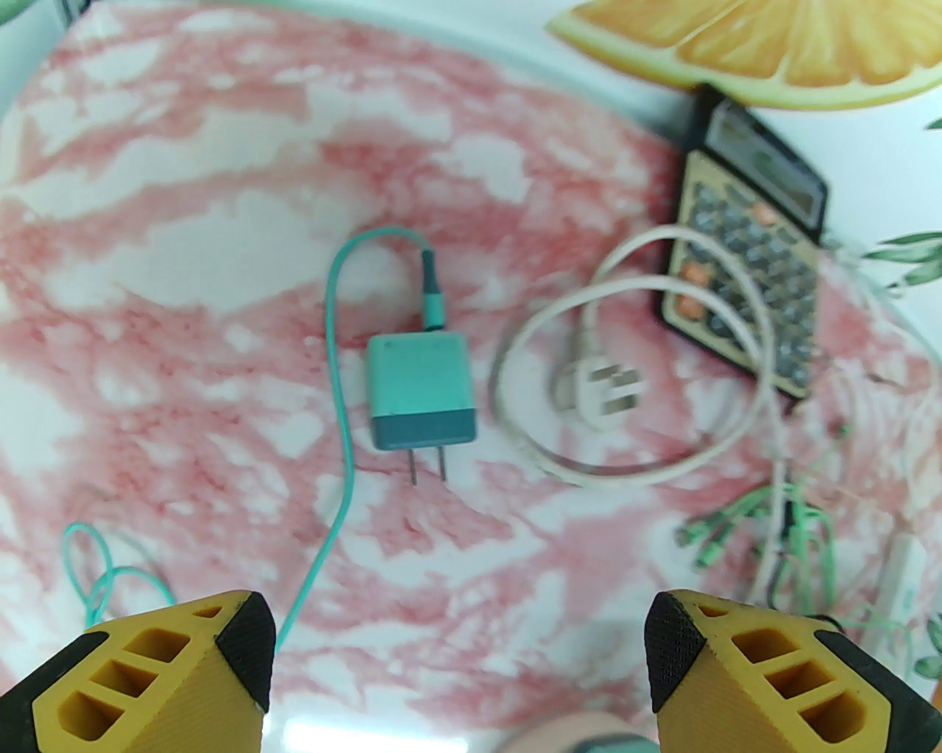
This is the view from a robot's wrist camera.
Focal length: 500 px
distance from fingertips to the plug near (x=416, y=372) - 0.114 m
